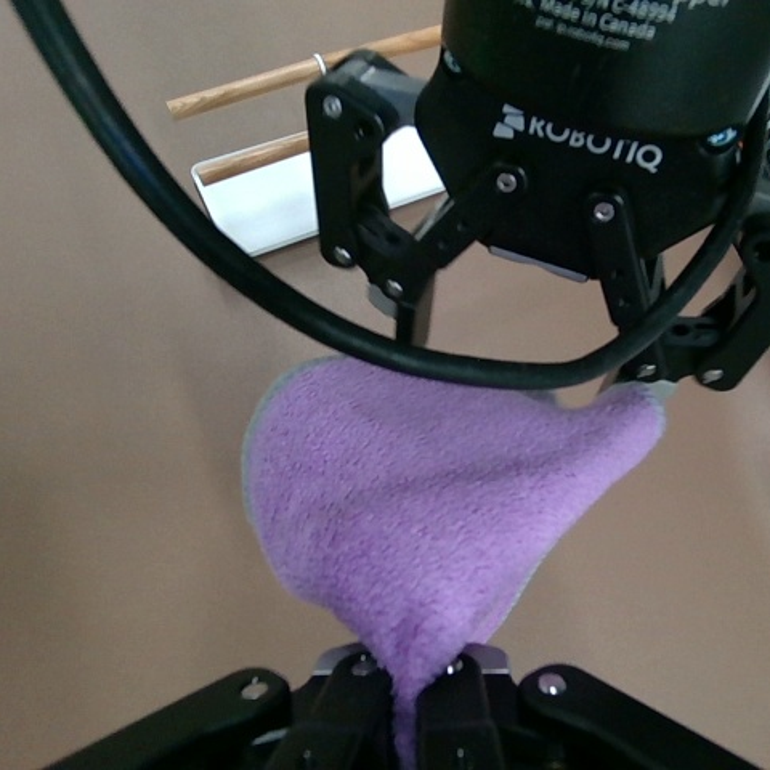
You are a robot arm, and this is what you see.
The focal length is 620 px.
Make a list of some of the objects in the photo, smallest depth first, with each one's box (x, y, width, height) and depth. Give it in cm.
- wooden stick: [167, 26, 274, 94], 46.9 cm
- wooden stick: [197, 132, 113, 54], 50.1 cm
- white tray: [191, 127, 252, 130], 57.5 cm

